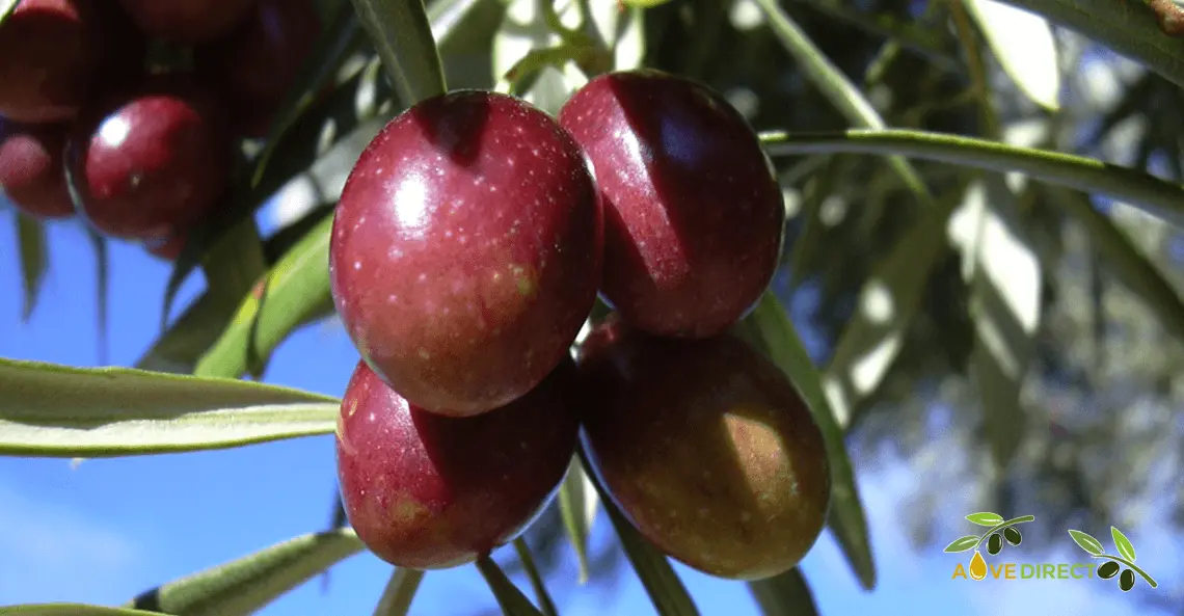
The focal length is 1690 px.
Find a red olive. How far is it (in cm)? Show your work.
Location: (466, 250)
Endpoints: (446, 413), (488, 94)
Size in pixels = sqrt((488 - 446)**2 + (413 - 94)**2) = 322 px
Real size ~ 2.1 cm
Depth = focal length * real size / size in pixels = 1690 * 2.1 / 322 = 11.0 cm
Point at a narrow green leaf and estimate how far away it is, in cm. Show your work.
Location: (830, 428)
Endpoints: (769, 290), (876, 584)
Size in pixels = sqrt((876 - 769)**2 + (584 - 290)**2) = 313 px
Real size ~ 2.9 cm
Depth = focal length * real size / size in pixels = 1690 * 2.9 / 313 = 15.7 cm
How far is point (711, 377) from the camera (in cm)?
12.6
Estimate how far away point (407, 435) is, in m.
0.123
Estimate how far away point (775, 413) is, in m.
0.126
